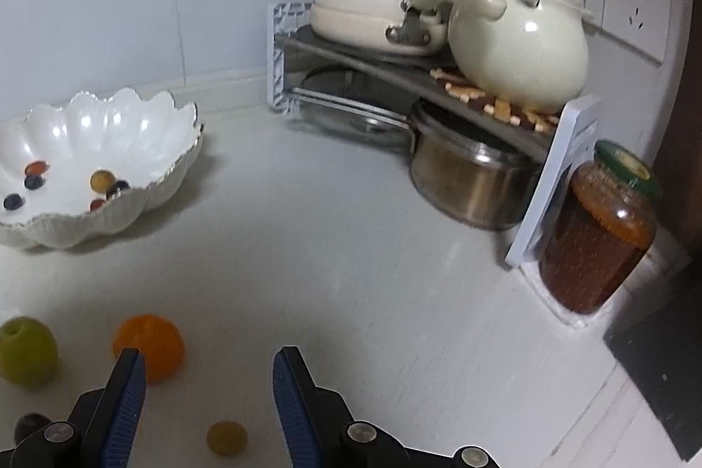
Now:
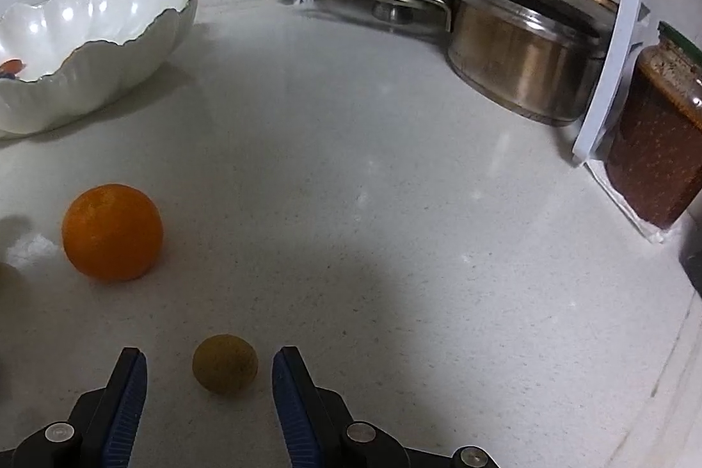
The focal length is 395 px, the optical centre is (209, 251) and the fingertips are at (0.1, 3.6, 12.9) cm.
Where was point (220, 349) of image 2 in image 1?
[224, 430]
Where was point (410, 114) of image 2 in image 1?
[378, 222]
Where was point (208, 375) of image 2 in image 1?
[216, 445]
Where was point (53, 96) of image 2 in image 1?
[91, 225]
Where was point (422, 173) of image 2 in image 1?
[388, 272]
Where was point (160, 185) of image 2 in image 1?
[176, 297]
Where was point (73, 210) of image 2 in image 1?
[121, 333]
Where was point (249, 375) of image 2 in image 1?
[247, 443]
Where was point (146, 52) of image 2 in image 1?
[164, 188]
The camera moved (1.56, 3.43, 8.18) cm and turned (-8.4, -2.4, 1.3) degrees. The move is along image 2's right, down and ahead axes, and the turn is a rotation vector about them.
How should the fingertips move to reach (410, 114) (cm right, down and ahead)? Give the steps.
In image 1: (378, 222)
Lens distortion: too large to triangulate
Depth by eye ≈ 24.6 cm
Right of the camera ≈ 14.5 cm
Down from the camera ≈ -9.8 cm
From the fingertips = (right, down, depth) − fingertips = (14.5, -9.8, 24.6) − (0.1, 3.6, 12.9) = (14.4, -13.4, 11.7) cm
Would closing now pinch that exact spot? no
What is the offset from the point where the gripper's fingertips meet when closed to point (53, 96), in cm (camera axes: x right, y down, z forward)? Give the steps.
In image 1: (91, 225)
Lens distortion: too large to triangulate
Depth by eye ≈ 22.2 cm
Right of the camera ≈ -9.9 cm
Down from the camera ≈ -9.8 cm
From the fingertips = (right, down, depth) − fingertips = (-9.9, -9.8, 22.2) − (0.1, 3.6, 12.9) = (-10.0, -13.4, 9.3) cm
Would closing now pinch that exact spot? no
